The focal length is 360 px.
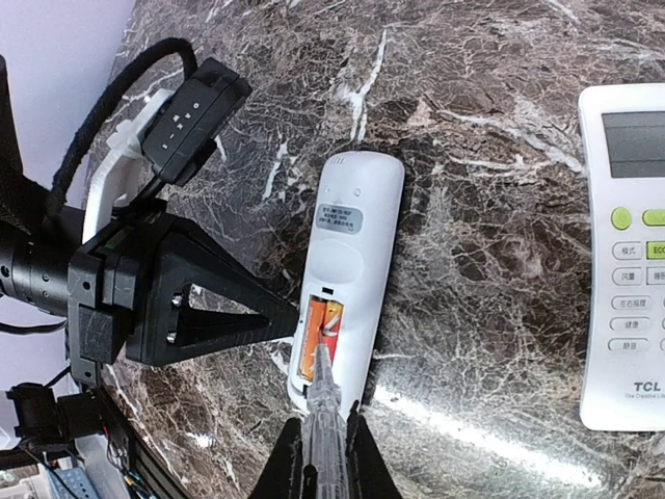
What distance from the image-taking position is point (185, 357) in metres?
0.16

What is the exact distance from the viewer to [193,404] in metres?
0.27

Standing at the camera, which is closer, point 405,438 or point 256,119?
point 405,438

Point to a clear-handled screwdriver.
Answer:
(329, 416)

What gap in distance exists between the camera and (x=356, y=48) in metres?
0.19

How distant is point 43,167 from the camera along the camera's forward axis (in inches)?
17.10

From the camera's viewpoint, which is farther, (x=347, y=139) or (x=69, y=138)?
(x=69, y=138)

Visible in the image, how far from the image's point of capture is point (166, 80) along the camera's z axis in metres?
0.32

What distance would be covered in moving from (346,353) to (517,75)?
157 mm

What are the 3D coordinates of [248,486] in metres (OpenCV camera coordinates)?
(-0.058, 0.185, 0.234)

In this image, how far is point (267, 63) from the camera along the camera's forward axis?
0.23 meters

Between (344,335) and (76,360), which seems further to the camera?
(344,335)

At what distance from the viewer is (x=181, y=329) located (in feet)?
0.56

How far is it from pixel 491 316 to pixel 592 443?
80 mm

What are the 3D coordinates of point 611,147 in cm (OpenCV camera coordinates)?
(11.1, -4.0, 10.2)

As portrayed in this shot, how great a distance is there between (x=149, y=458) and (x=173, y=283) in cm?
32.8

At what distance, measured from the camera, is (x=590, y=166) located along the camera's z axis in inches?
4.22

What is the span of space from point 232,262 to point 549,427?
0.17 m
